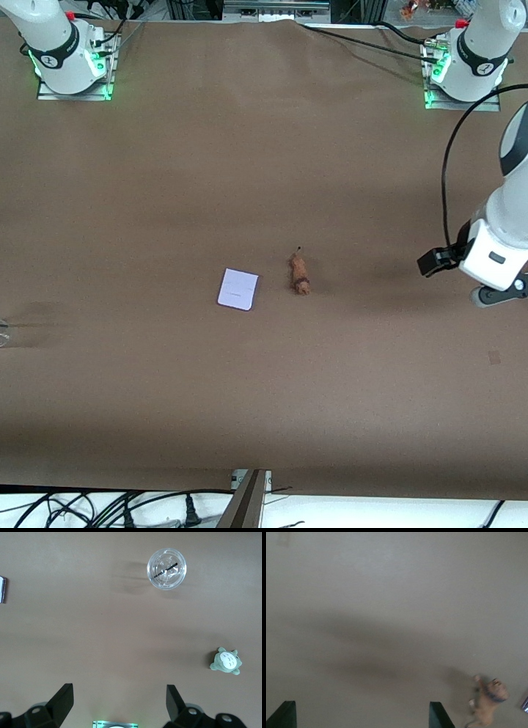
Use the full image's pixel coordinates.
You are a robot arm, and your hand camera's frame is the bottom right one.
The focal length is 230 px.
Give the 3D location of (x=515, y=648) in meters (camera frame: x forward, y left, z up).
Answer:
(0.453, -0.227, -0.035)

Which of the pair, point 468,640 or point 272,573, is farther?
point 468,640

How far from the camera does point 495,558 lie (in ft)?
1.357

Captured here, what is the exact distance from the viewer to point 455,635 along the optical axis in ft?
1.424

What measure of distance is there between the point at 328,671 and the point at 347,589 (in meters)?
0.158

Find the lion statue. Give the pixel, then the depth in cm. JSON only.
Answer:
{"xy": [488, 703], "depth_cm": 41.6}

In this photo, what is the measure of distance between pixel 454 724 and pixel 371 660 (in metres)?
0.216

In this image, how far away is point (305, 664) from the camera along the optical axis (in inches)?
16.22

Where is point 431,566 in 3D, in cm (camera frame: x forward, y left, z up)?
(40.3, -6.0, 11.3)

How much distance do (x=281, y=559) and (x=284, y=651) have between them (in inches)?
6.53

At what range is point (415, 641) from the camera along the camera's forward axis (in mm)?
428

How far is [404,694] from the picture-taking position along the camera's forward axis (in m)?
0.446

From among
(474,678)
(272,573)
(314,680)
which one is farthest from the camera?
(474,678)

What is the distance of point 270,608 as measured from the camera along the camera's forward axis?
1.262 feet

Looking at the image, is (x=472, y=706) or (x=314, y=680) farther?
(x=472, y=706)

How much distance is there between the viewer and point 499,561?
41.6cm

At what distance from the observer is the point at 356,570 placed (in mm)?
390

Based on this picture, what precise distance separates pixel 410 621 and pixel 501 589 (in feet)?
0.582
